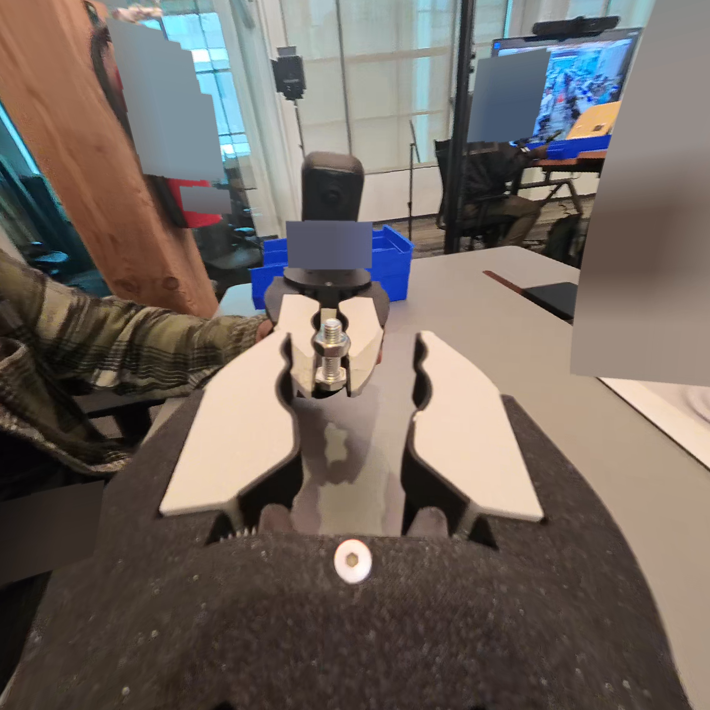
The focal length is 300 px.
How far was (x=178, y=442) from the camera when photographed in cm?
7.4

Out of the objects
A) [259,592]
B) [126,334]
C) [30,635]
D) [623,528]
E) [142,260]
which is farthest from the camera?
[142,260]

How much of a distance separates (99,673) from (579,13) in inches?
267.99

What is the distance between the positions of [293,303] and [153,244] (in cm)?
66.6

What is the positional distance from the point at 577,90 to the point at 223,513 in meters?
5.190

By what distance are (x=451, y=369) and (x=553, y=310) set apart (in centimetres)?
50.3

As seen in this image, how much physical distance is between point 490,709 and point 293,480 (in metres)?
0.050

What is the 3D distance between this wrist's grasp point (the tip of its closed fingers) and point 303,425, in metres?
0.210

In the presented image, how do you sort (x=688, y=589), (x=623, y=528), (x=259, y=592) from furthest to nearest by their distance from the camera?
1. (x=623, y=528)
2. (x=688, y=589)
3. (x=259, y=592)

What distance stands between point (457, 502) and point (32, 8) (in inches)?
35.57

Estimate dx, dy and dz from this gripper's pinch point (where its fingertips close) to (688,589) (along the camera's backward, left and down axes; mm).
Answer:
(-38, -203, 152)

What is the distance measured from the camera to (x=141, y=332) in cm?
37.7

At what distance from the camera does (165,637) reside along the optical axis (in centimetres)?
4.1

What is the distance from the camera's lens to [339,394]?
36.3 cm

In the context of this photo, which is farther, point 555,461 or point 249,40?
point 249,40

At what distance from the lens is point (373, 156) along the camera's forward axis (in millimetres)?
4529

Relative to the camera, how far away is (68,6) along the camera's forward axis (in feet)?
1.629

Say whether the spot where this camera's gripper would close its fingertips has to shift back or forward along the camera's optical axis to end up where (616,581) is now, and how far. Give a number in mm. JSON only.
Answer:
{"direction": "back", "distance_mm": 93}

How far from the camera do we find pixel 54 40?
1.649 feet

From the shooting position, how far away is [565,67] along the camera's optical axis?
10.699 ft

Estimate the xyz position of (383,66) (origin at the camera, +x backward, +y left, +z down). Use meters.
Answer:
(-4.026, -0.382, -3.896)

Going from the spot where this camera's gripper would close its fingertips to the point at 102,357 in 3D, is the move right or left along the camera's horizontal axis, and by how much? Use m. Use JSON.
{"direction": "left", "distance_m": 0.321}

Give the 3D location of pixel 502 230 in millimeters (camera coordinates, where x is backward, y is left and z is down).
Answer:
(-2374, -1174, -992)

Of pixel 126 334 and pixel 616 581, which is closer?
pixel 616 581

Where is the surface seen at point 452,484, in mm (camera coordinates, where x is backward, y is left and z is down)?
(-65, -21, 28)

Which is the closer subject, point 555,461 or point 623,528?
point 555,461

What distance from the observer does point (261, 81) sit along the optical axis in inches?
144.76
